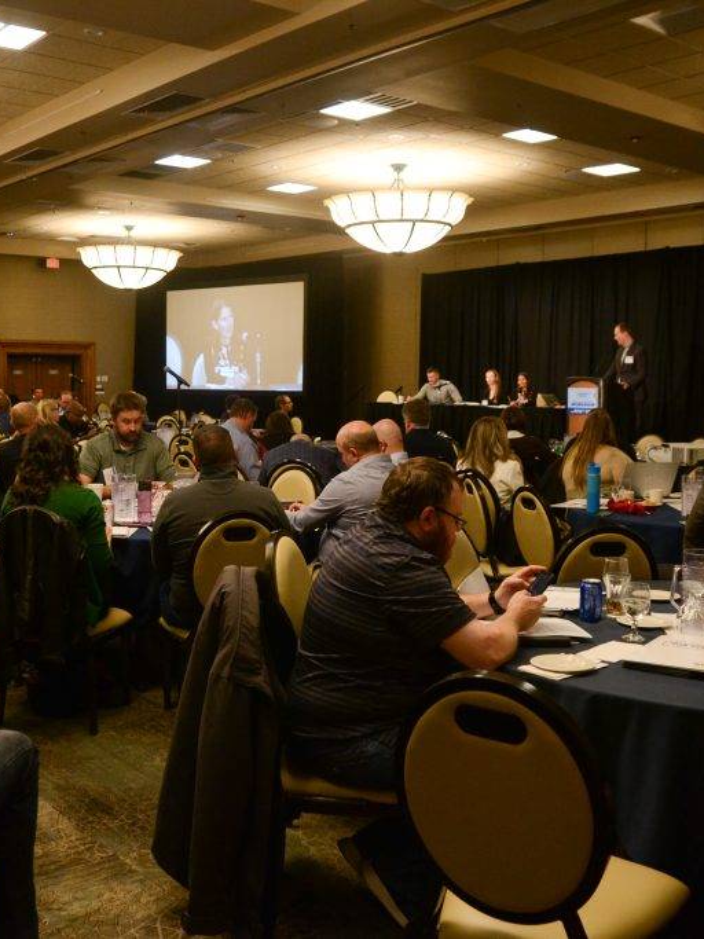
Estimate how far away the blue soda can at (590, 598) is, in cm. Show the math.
Endpoints: (592, 578), (591, 624)
True size: about 13.7 cm
Size in pixels = sqrt((592 - 591)^2 + (624 - 578)^2) = 46 px
Focal length: about 990 px
Depth = focal length * true size / size in pixels = 990 * 13.7 / 46 = 294.8 cm
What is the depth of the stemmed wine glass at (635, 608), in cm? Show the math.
Endpoints: (635, 582), (635, 643)
True size: about 17.2 cm
Size in pixels = 643 - 582 = 61 px
Depth = focal length * true size / size in pixels = 990 * 17.2 / 61 = 279.1 cm
